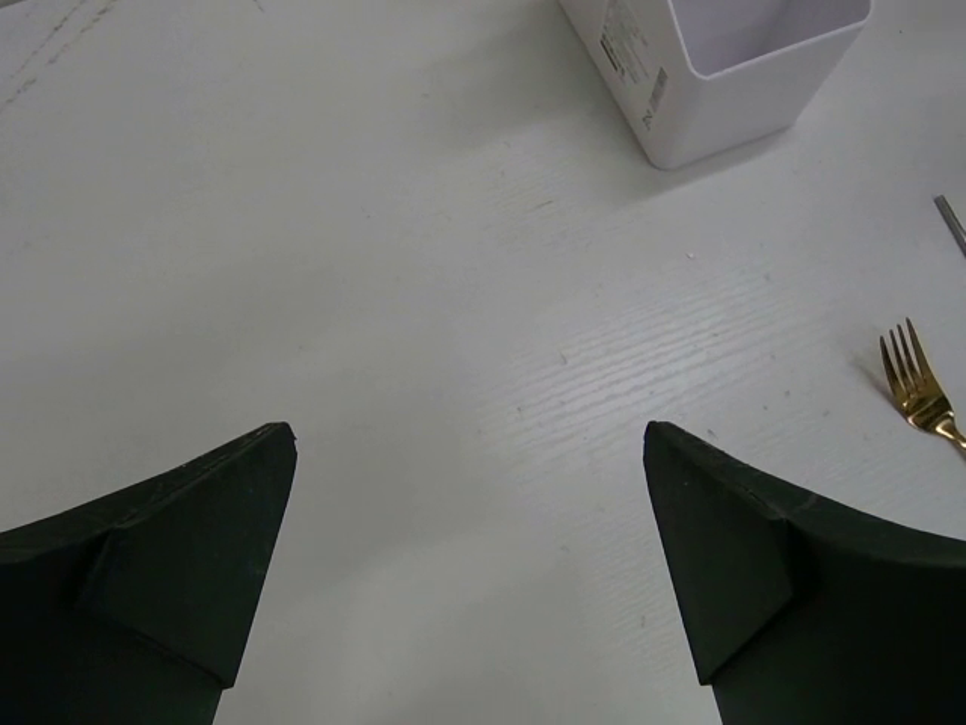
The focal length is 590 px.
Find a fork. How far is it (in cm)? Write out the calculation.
Pixel: (921, 399)
Endpoints: (889, 332), (938, 434)
Apparent size = sqrt((938 - 889)^2 + (434 - 332)^2) = 113 px
Physical size ≈ 5.3 cm
Distance = focal length * physical size / apparent size = 590 * 5.3 / 113 = 27.7 cm
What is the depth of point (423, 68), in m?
0.35
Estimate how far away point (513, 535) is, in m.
0.27
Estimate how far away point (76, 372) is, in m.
0.30
